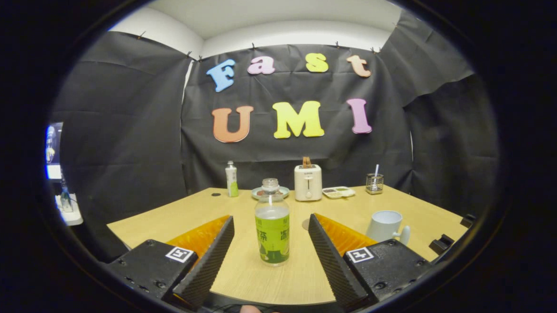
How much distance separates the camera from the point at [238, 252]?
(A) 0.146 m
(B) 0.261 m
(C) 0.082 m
B
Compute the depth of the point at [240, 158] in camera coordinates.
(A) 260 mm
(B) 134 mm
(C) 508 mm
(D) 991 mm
D
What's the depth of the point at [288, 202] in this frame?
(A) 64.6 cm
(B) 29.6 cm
A
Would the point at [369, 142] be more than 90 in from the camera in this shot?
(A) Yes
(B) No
B
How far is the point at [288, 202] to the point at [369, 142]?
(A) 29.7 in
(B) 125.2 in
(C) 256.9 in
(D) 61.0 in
A
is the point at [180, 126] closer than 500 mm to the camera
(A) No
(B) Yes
A
